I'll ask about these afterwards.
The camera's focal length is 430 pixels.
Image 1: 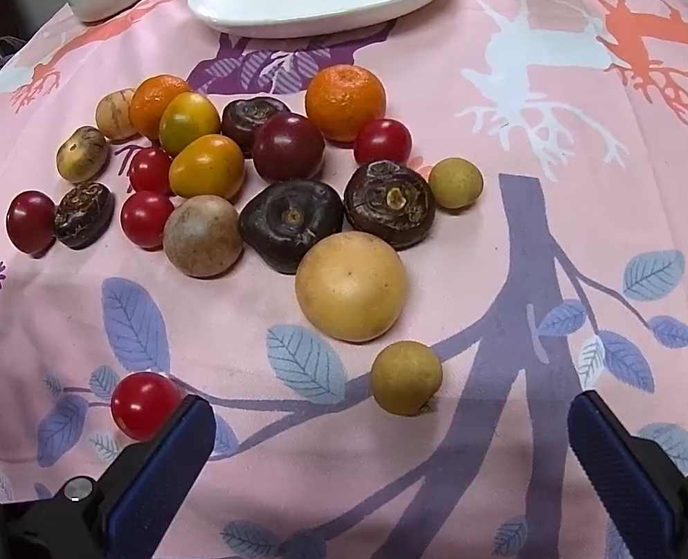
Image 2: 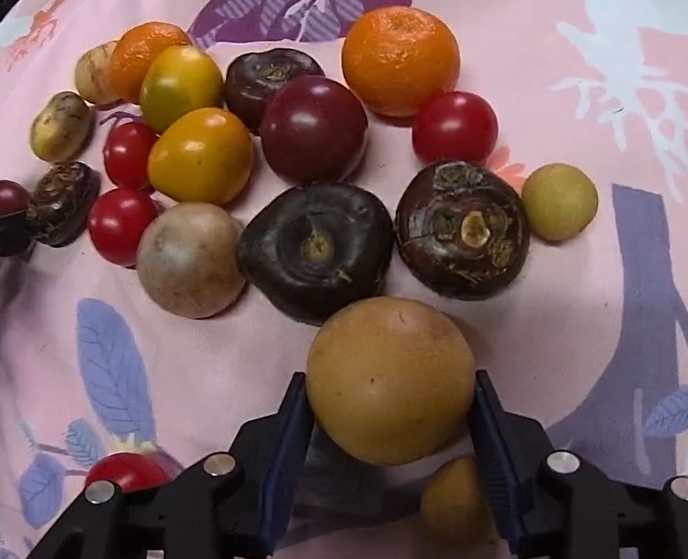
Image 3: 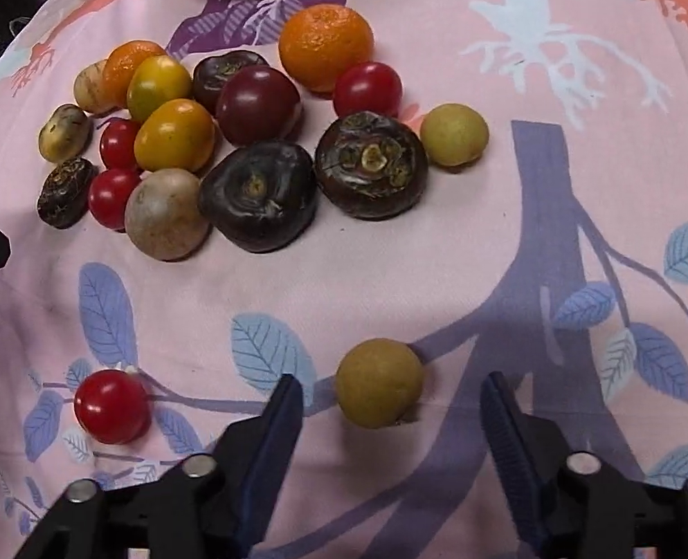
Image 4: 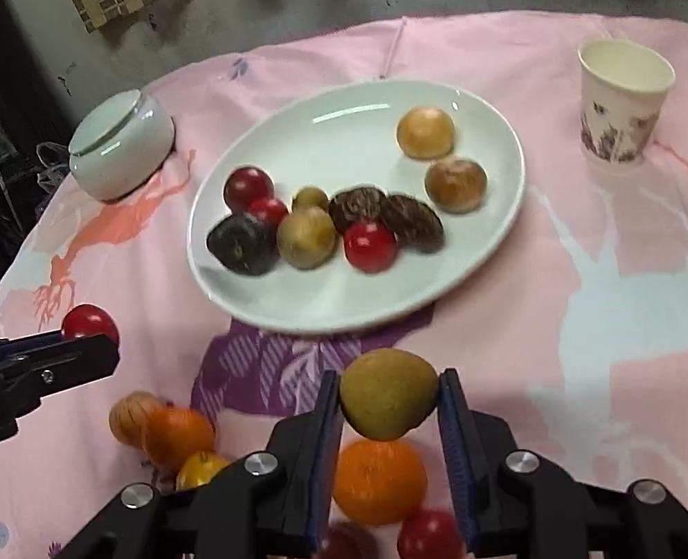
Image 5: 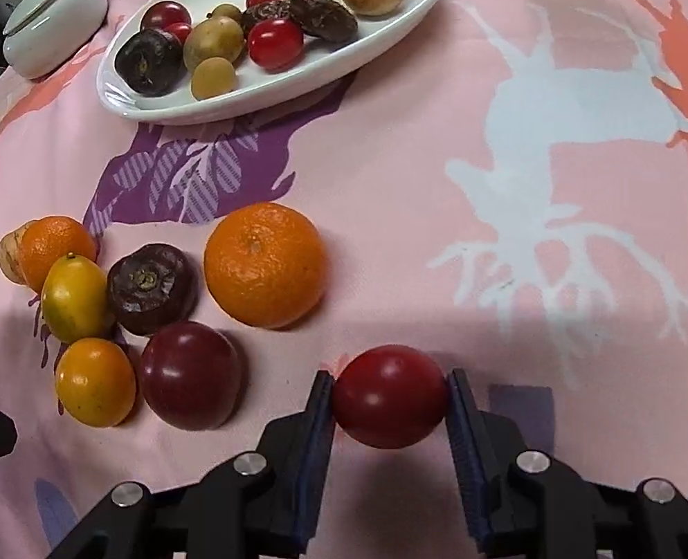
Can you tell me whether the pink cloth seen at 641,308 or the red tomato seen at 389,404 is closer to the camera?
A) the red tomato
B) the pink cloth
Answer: A
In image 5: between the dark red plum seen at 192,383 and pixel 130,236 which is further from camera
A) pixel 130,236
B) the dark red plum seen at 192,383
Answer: A
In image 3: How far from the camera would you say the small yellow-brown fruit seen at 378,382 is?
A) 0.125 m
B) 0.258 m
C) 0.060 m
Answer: A
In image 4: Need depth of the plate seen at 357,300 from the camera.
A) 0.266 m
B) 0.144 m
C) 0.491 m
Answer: A
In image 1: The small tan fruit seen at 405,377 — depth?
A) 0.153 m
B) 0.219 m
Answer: A
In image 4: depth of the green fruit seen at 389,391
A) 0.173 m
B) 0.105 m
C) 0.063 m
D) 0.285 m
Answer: B
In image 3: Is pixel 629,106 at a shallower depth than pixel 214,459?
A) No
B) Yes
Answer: A
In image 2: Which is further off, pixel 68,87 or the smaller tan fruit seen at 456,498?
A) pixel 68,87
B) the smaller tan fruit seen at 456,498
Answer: A
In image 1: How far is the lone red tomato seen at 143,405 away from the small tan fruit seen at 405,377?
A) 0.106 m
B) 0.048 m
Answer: A
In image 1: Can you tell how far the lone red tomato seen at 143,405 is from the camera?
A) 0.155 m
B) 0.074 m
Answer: A
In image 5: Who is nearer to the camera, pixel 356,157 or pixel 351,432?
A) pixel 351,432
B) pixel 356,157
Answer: A
